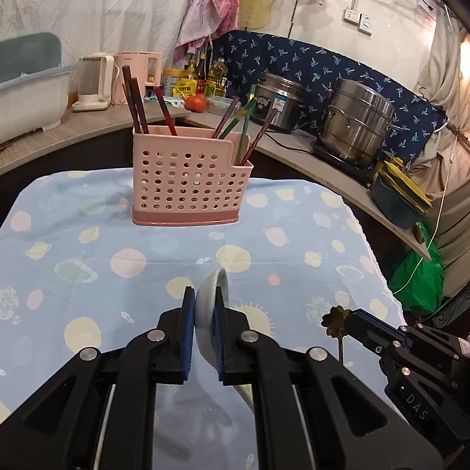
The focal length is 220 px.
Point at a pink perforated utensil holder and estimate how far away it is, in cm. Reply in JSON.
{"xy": [187, 180], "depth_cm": 31.8}
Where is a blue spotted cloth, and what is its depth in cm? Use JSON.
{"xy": [250, 54], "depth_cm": 97.3}
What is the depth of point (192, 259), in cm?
32.0
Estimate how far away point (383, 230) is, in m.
0.643
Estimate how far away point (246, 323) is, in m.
0.089
